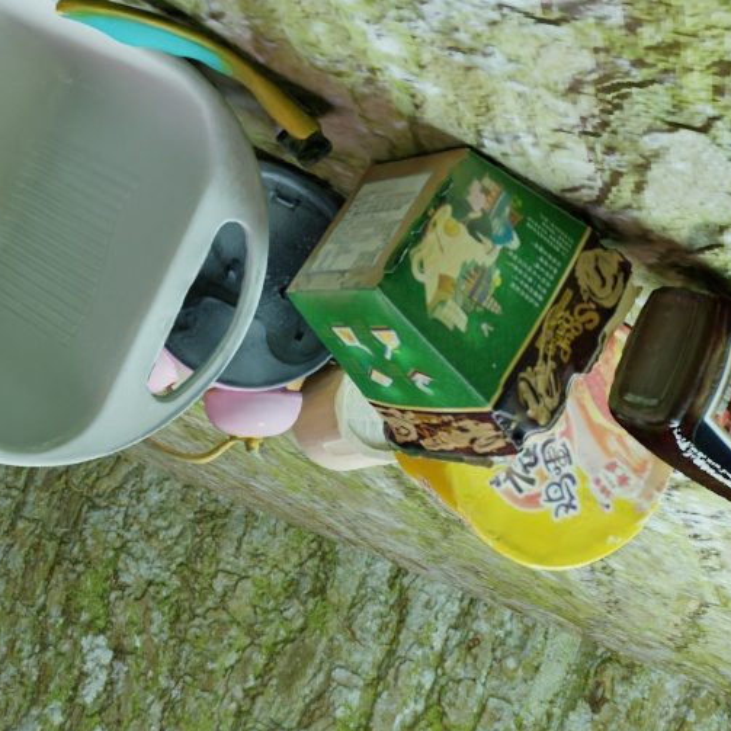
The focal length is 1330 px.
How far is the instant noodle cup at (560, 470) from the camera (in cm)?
73.5
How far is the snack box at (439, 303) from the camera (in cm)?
60.3
